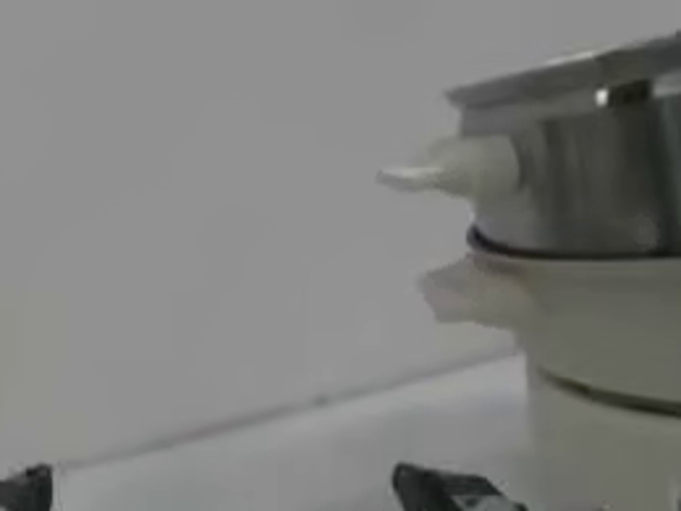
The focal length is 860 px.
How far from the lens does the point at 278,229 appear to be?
2.287 feet

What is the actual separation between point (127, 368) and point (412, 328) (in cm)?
23.7

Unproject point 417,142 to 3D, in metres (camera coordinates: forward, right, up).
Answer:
(0.706, 0.057, 0.089)

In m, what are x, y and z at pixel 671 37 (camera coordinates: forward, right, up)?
(0.296, 0.102, 0.068)

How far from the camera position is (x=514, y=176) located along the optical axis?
13.64 inches

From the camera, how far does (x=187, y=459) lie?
26.28 inches

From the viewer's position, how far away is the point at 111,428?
696mm

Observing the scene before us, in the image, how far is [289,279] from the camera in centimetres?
70.4

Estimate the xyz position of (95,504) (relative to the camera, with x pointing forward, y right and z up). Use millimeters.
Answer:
(616, -182, -186)

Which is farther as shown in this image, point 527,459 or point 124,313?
point 124,313

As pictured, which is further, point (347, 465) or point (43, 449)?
point (43, 449)

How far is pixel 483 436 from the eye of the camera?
0.604 meters

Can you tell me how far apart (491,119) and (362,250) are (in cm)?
36.1

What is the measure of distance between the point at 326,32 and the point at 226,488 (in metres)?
0.354

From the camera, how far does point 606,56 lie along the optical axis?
12.17 inches

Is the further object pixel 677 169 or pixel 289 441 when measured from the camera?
pixel 289 441

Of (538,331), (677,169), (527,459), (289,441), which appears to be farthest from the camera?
(289,441)

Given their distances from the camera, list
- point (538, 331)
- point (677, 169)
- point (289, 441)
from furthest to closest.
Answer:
point (289, 441), point (538, 331), point (677, 169)

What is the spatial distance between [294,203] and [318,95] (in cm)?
8.6

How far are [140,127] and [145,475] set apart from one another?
27.4cm

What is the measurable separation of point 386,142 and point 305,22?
0.373ft

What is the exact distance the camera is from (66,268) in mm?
672

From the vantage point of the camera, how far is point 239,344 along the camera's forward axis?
0.704 m
